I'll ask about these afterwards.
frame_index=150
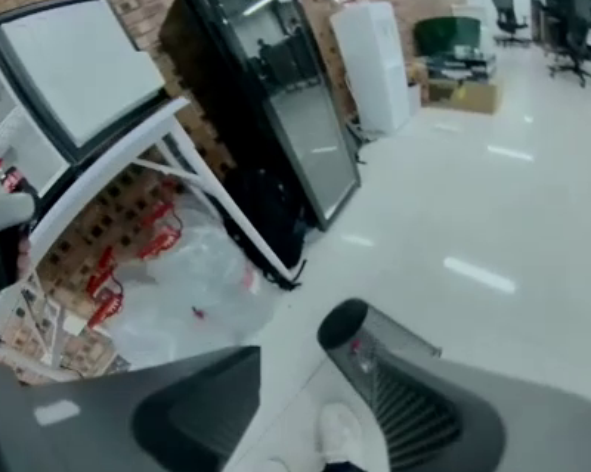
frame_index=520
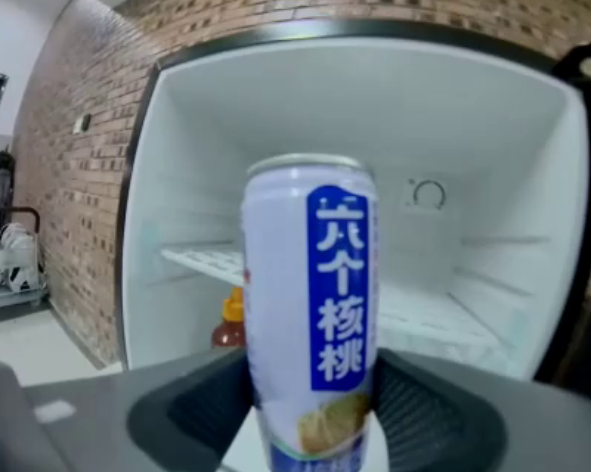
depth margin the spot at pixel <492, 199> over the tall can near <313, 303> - 12 centimetres
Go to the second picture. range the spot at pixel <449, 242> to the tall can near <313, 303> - 30 centimetres
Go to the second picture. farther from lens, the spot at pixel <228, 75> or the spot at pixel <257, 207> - the spot at pixel <228, 75>
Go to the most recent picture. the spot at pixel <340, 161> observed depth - 7 centimetres
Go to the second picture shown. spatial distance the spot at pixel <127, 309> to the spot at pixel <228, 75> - 27 centimetres
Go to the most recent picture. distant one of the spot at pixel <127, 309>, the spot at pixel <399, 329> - the spot at pixel <127, 309>
